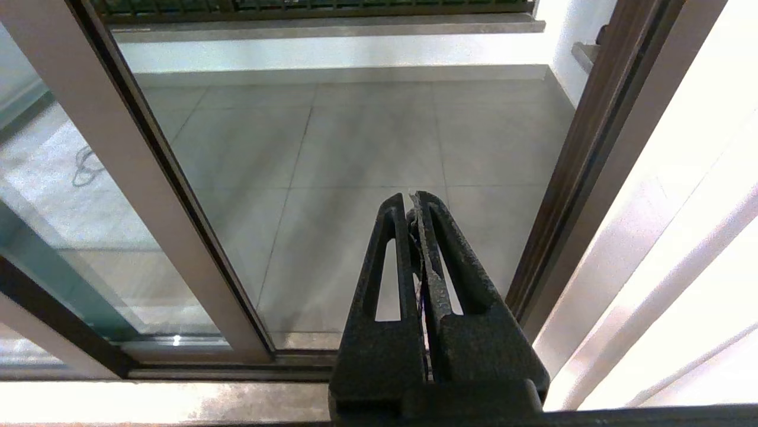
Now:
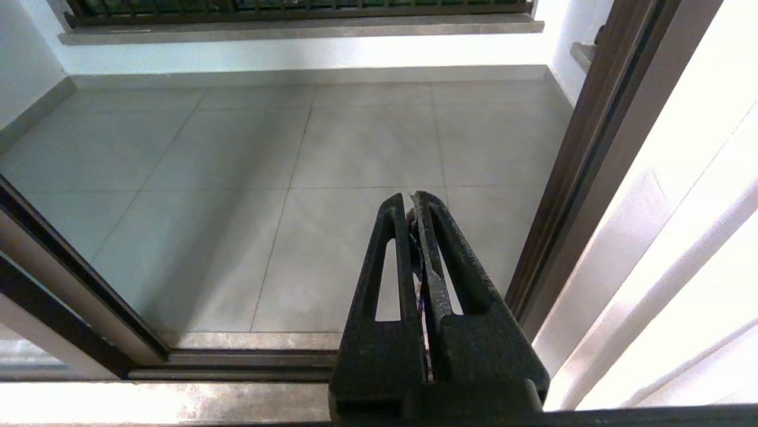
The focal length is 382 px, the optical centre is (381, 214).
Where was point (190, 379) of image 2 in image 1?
[191, 379]
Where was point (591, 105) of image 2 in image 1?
[593, 107]
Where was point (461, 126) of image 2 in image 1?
[461, 126]
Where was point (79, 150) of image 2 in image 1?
hidden
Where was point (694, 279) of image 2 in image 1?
[697, 281]
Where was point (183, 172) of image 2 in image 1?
[184, 171]
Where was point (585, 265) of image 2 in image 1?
[587, 266]
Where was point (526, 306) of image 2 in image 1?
[527, 306]
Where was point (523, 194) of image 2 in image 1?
[524, 194]
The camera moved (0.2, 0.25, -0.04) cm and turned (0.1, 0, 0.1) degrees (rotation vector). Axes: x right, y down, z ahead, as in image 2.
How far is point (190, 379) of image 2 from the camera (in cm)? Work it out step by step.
Same point in image 1: (191, 379)
Lens distortion: small
With the camera's turn undone = (191, 379) rotated by (-0.1, 0, -0.1) degrees = (191, 380)
Disparity in x = 191 - 190 = 1 px, too small to triangulate
Depth by eye ≈ 99.3 cm
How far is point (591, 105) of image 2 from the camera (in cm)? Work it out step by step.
Same point in image 1: (593, 107)
Lens distortion: small
With the camera's turn undone = (593, 107) rotated by (-0.1, 0, -0.1) degrees = (593, 107)
Disparity in x = 593 - 591 = 2 px, too small to triangulate
Depth by eye ≈ 47.4 cm
